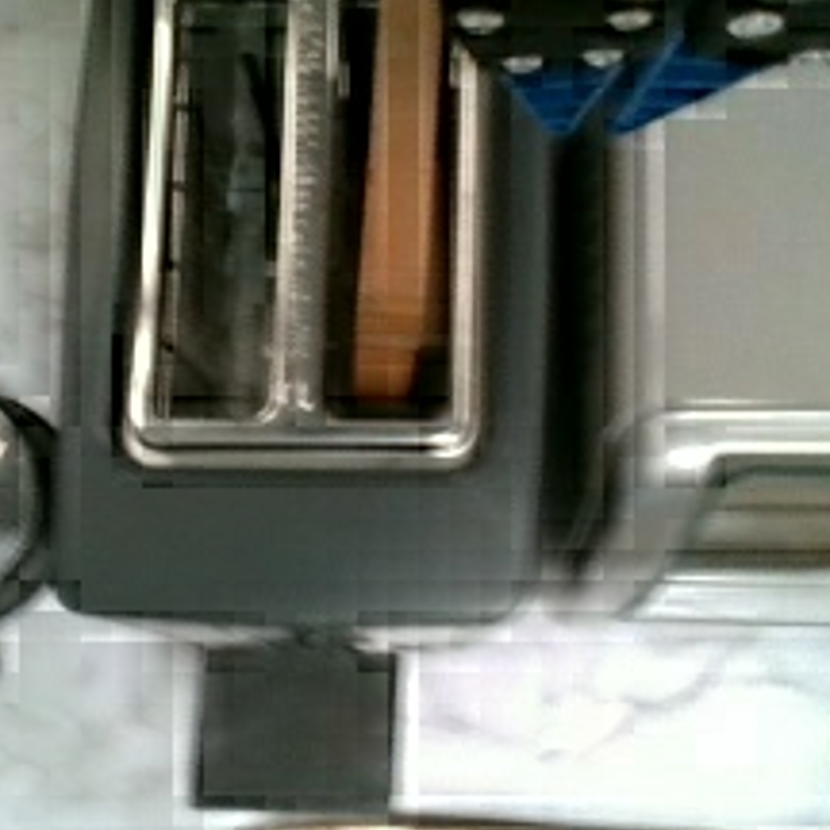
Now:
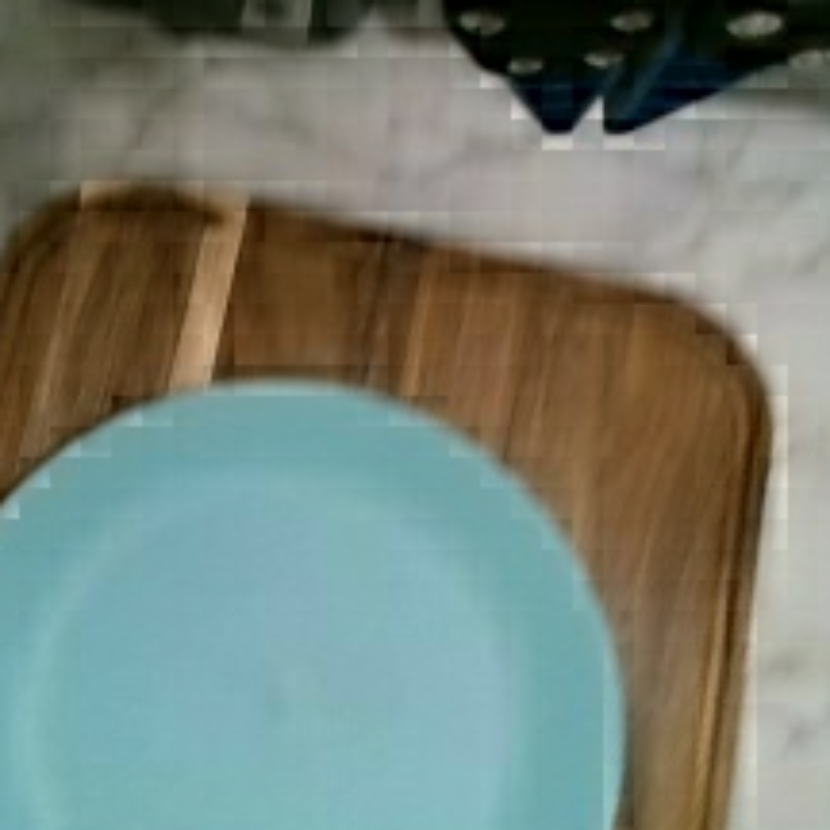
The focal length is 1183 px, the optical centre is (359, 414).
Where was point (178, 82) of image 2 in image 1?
hidden
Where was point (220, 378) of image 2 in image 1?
out of view
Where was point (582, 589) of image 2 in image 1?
out of view
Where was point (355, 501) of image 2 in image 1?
out of view
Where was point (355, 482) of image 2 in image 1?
out of view
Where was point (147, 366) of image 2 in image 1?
out of view
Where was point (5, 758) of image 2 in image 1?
out of view
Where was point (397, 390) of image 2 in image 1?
out of view
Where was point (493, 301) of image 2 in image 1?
out of view
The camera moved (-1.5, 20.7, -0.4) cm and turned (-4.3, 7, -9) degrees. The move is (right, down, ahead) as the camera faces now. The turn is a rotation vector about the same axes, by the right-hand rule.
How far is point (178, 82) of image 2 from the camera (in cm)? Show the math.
Match in image 1: hidden, so can't triangulate
Depth by eye: about 48.8 cm
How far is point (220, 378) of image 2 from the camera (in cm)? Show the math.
Match in image 1: out of view, so can't triangulate
Depth by eye: about 46.1 cm
